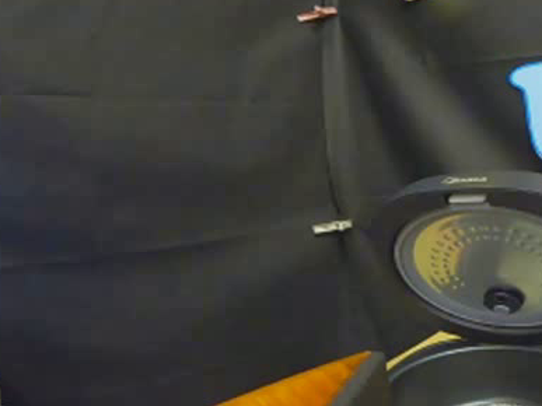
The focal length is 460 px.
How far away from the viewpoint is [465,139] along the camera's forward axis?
901 millimetres

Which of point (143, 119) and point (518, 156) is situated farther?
point (143, 119)

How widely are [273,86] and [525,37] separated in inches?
25.26

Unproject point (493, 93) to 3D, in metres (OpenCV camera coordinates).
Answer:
(0.466, -0.274, 0.844)

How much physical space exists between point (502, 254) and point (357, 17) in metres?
0.963

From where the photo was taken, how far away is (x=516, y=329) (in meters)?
0.399

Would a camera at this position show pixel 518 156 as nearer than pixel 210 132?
Yes

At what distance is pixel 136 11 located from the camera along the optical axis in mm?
961

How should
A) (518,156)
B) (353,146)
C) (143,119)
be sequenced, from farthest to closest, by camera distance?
(353,146)
(143,119)
(518,156)

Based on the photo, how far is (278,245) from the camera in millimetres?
1155

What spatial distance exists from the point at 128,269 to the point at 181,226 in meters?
0.172

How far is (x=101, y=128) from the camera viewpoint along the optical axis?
37.41 inches

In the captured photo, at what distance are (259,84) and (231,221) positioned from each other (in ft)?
1.282

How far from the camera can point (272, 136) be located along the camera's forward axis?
1147 millimetres

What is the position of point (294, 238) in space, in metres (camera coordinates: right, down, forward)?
(0.060, 0.105, 1.177)

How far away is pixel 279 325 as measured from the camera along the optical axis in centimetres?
115.4

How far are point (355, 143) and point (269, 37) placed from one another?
0.401 metres

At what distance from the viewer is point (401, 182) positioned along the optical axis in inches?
42.17

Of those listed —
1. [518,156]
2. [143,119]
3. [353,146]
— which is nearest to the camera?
[518,156]

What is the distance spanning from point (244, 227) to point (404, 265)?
0.687 metres

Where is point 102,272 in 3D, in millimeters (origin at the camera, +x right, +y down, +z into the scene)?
(-394, 170, 955)

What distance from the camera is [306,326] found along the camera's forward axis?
118.7 centimetres
